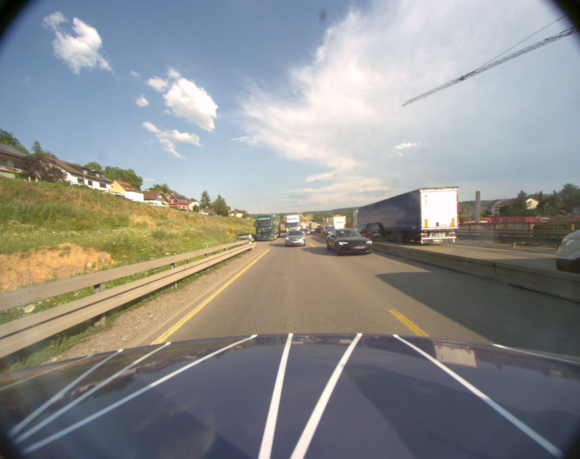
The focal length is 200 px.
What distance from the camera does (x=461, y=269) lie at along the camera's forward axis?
20.6ft

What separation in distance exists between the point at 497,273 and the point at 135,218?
33.5 meters

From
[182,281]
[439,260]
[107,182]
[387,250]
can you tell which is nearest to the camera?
[182,281]

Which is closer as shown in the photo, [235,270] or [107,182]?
[235,270]

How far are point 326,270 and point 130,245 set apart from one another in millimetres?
9281

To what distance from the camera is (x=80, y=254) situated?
802 cm

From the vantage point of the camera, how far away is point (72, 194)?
23555mm

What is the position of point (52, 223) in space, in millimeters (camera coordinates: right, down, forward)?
(-19420, -709, 16582)

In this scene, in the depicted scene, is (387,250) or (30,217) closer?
(387,250)

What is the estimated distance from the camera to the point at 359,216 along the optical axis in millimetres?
27177

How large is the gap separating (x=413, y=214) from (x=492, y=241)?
18.2ft

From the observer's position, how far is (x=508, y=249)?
1180 centimetres

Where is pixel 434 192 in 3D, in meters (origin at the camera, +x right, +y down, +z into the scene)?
(9.52, -2.60, 13.48)

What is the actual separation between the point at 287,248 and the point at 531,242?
14645 mm

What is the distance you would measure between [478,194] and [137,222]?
1539 inches

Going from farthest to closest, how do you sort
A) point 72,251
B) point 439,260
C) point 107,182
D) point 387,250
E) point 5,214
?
point 107,182
point 5,214
point 387,250
point 72,251
point 439,260

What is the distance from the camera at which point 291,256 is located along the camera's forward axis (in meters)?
12.3

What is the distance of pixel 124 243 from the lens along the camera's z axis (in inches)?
376

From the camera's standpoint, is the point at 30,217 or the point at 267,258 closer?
the point at 267,258

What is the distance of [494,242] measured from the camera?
14064 mm

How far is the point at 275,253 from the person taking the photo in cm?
1415

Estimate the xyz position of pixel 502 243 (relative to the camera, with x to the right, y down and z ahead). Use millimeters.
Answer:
(14041, 752, 13528)

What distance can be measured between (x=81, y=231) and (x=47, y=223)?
2.16 meters
